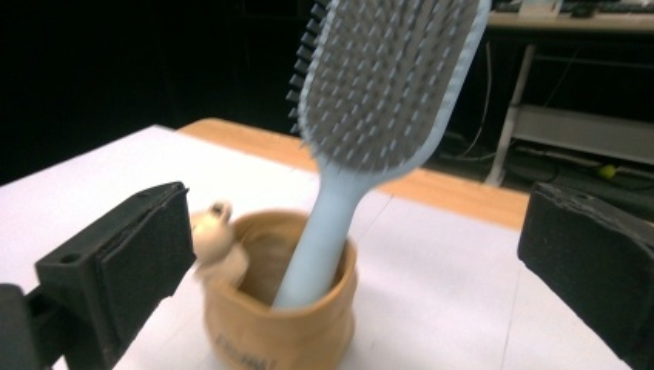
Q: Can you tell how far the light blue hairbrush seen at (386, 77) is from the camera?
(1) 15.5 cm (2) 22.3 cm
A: 1
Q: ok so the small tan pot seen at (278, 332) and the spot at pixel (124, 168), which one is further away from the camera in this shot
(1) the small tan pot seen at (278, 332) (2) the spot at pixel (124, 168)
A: 2
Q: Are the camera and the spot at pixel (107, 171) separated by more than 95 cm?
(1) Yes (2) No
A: 2
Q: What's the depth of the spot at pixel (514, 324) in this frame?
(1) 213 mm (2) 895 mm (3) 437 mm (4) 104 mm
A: 1
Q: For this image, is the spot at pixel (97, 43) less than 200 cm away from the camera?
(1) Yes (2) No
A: 1
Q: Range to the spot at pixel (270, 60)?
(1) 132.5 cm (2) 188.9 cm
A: 1
